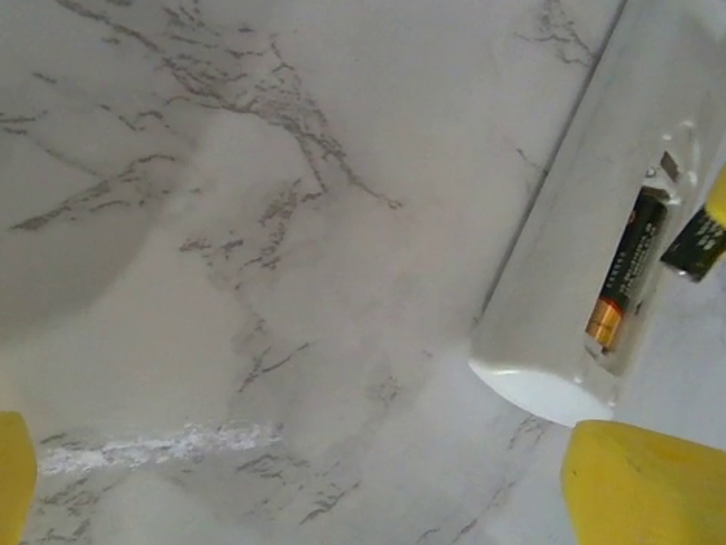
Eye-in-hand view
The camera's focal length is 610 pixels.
up-down alignment to the remote seen at column 607, row 154, tool frame (centimetres; use signs: + is down): -2
the seated battery seen at column 623, row 276 distance (gripper tips) (centimetres): 10
measured depth of the remote seen at column 607, row 154 (centimetres): 15
the remote seen at column 607, row 154 lateral offset from jaws (centimetres; use signs: + is left): -8
